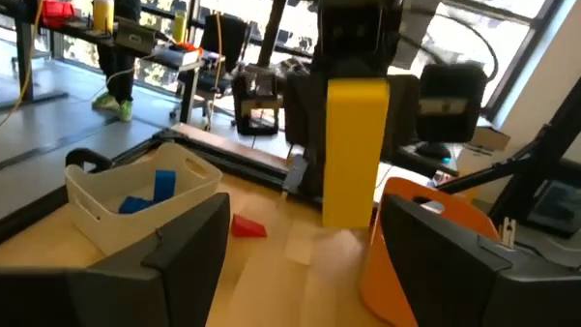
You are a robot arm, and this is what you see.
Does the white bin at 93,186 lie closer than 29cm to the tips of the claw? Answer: no
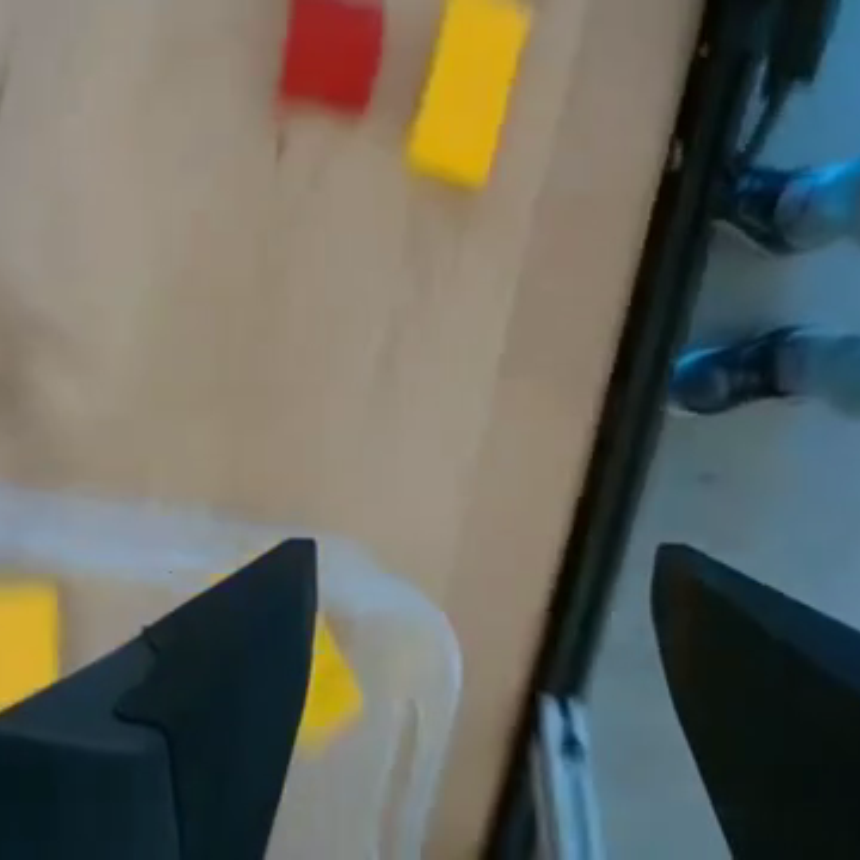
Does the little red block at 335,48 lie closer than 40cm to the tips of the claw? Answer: yes
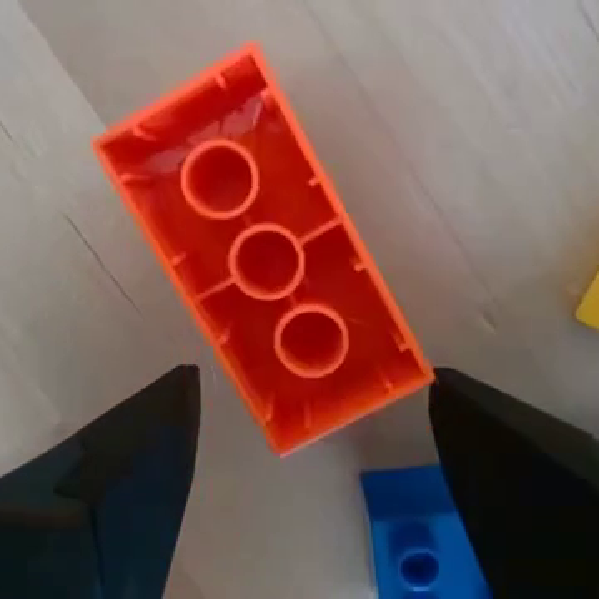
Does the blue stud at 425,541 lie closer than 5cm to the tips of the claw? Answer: yes
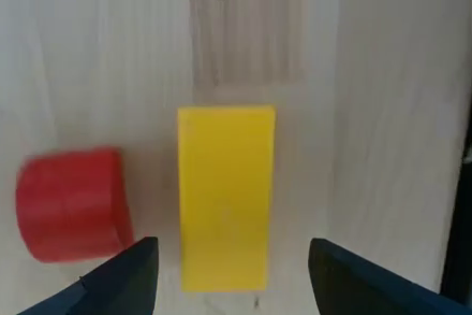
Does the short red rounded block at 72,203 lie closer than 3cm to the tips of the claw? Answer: no
